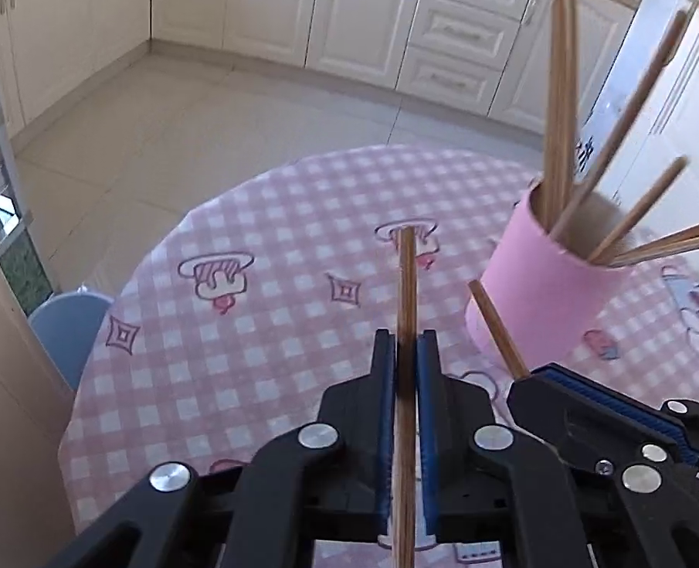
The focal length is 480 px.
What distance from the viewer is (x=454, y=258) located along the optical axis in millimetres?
364

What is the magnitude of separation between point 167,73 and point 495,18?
4.537 ft

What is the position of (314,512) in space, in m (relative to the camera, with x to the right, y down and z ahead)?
(-0.006, 0.037, 0.071)

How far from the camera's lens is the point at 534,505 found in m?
0.06

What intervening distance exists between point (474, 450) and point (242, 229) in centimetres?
30.0

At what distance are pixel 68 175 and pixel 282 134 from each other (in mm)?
777

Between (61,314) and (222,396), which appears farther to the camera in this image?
(61,314)

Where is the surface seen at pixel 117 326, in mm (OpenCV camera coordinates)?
(-148, 30, 279)

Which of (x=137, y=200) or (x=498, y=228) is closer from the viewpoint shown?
(x=498, y=228)

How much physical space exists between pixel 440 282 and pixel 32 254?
861 millimetres

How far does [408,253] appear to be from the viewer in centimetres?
14.7

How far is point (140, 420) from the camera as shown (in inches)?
9.57

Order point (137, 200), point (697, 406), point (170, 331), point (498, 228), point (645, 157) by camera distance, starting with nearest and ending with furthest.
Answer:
point (697, 406), point (170, 331), point (498, 228), point (645, 157), point (137, 200)

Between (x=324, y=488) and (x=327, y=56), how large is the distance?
1.98 metres

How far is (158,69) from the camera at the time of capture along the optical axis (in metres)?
1.83

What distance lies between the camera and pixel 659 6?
114.7cm

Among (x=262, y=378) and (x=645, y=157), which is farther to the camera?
(x=645, y=157)

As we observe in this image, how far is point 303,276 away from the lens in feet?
1.09

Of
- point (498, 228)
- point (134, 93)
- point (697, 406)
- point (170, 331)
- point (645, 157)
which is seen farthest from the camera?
point (134, 93)

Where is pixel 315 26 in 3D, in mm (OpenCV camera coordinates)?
(-159, -1019, 1714)

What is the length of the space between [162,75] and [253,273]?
6.146 ft

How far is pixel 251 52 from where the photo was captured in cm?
186.4

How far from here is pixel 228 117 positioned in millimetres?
1662
